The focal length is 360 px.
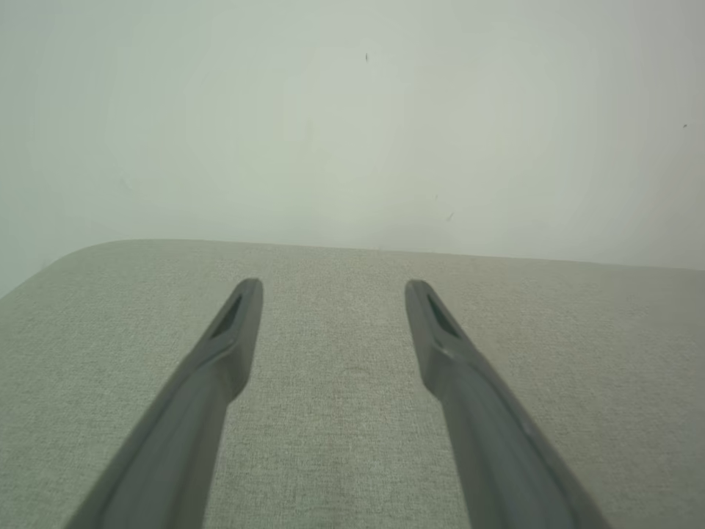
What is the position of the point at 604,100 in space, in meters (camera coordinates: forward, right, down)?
(0.618, 0.418, -0.272)

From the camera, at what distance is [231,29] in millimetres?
524

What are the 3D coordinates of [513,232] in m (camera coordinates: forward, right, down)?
(0.705, 0.307, -0.061)

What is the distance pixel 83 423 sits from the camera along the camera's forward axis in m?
0.211

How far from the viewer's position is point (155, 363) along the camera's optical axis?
261mm

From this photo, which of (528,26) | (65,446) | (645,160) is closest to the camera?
(65,446)

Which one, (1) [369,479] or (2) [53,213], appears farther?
(2) [53,213]

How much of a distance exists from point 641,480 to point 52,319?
474 millimetres

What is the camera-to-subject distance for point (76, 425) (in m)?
0.209

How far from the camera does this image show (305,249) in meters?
0.470

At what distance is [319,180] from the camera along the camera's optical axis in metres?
0.631

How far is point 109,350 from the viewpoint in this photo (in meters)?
0.269

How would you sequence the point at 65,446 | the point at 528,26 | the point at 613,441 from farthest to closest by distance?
the point at 528,26 → the point at 613,441 → the point at 65,446

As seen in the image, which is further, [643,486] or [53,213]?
[53,213]

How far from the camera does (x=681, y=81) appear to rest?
615mm

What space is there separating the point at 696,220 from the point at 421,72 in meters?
0.625

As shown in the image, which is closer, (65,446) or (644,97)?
(65,446)

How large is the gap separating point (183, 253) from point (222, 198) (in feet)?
0.715

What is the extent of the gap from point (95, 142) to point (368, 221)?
19.43 inches

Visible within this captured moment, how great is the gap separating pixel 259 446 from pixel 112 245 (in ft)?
1.304

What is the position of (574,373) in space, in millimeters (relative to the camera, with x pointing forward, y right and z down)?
(295, 180, 88)

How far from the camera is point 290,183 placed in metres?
0.628

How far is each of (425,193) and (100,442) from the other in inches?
23.24
